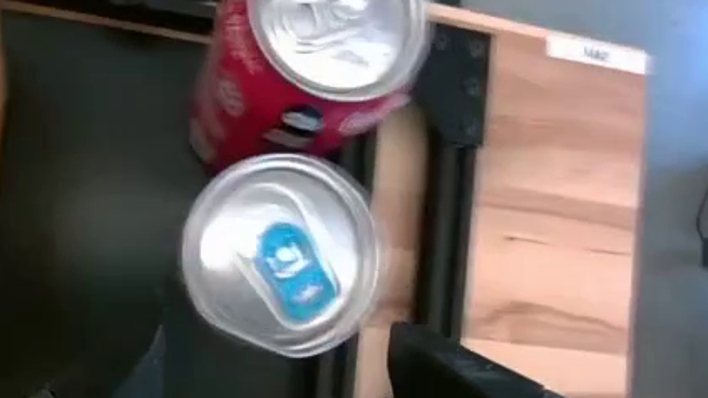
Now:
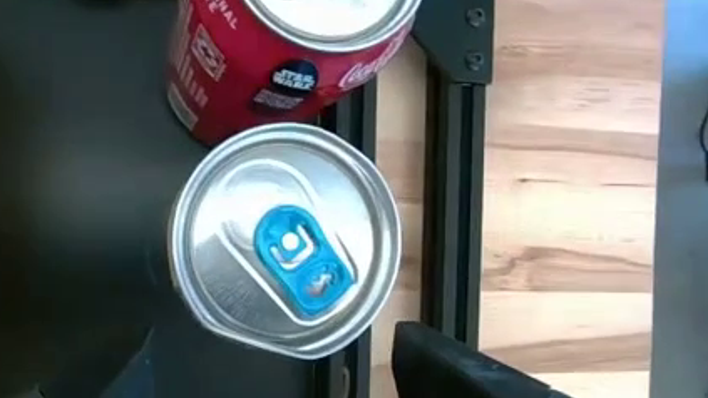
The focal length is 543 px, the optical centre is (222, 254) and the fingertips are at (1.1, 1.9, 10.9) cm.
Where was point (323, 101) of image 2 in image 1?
[327, 143]
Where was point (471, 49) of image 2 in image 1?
[465, 114]
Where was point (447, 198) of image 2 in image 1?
[438, 247]
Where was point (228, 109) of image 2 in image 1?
[242, 144]
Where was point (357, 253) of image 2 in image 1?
[341, 270]
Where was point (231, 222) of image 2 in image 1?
[235, 235]
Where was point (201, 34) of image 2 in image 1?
[224, 77]
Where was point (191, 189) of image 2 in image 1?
[202, 205]
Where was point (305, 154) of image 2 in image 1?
[303, 182]
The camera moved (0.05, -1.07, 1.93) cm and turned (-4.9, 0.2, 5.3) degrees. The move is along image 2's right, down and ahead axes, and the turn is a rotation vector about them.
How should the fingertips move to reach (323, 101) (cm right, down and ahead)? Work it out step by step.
Match in image 1: (327, 143)
Lens distortion: small
With the camera's turn undone = (327, 143) rotated by (4.9, -0.2, -5.3) degrees = (314, 84)
Parallax in y = 84 − 101 = -17 px
Pixels from centre = 84 − 254 = -170 px
Depth = (focal length × move down − pixels from centre × move ahead) / parallax = (543 × (-1.07) − (-170) × 1.93) / (-17) = (-581.01 − (-328.1)) / (-17) = -252.91 / (-17) = 14.9 cm
Right of the camera = (x − centre x) × depth / focal length = (323 − 222) × 14.9 / 543 = 2.8 cm
Down from the camera = (y − centre y) × depth / focal length = (101 − 254) × 14.9 / 543 = -4.2 cm
From the fingertips = (right, down, depth) − fingertips = (2.8, -4.2, 14.9) − (1.1, 1.9, 10.9) = (1.7, -6.1, 4.0) cm
Would closing now pinch that exact spot? no
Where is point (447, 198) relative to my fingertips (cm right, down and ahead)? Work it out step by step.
Match in image 1: (438, 247)
Lens distortion: small
With the camera's turn undone = (438, 247) rotated by (4.9, -0.2, -5.3) degrees = (433, 181)
Parallax in y = 181 − 198 = -17 px
Pixels from centre = 181 − 254 = -73 px
Depth = (focal length × move down − pixels from centre × move ahead) / parallax = (543 × (-1.07) − (-73) × 1.93) / (-17) = (-581.01 − (-140.89)) / (-17) = -440.12 / (-17) = 25.9 cm
Right of the camera = (x − centre x) × depth / focal length = (447 − 222) × 25.9 / 543 = 10.7 cm
Down from the camera = (y − centre y) × depth / focal length = (198 − 254) × 25.9 / 543 = -2.7 cm
From the fingertips = (right, down, depth) − fingertips = (10.7, -2.7, 25.9) − (1.1, 1.9, 10.9) = (9.6, -4.6, 15.0) cm
Would closing now pinch that exact spot? no
